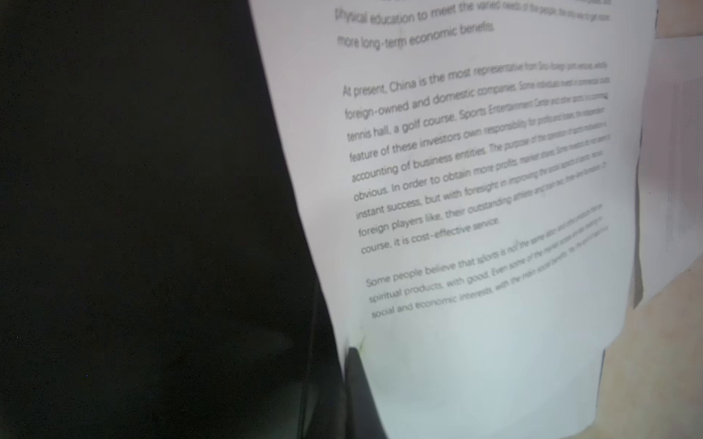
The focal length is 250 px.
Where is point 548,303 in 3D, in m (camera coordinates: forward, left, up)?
(0.123, -0.095, -0.038)

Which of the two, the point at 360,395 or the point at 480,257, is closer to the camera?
the point at 360,395

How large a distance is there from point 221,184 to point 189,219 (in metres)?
0.014

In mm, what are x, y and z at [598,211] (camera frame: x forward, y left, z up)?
(129, -124, 4)

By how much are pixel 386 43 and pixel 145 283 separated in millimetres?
102

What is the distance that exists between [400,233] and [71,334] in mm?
104

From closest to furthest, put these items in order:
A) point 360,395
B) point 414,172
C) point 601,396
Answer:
point 360,395 → point 414,172 → point 601,396

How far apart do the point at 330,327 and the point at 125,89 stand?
99mm

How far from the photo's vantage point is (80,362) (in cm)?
6.8

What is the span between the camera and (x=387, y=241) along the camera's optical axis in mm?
95

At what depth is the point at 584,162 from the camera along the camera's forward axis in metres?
0.120

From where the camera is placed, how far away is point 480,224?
100 millimetres

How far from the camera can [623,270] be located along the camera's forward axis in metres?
0.151

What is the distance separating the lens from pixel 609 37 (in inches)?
4.50

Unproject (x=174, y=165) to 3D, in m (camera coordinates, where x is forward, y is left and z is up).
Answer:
(0.074, 0.054, 0.015)

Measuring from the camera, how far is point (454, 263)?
101 millimetres

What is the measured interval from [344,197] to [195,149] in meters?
0.049

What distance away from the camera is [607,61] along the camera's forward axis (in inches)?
4.58

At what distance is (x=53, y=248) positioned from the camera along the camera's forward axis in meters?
0.064

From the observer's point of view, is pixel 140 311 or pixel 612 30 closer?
pixel 140 311

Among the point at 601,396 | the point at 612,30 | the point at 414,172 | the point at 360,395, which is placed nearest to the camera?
the point at 360,395

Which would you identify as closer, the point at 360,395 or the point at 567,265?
the point at 360,395

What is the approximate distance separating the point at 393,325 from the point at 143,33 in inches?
4.86
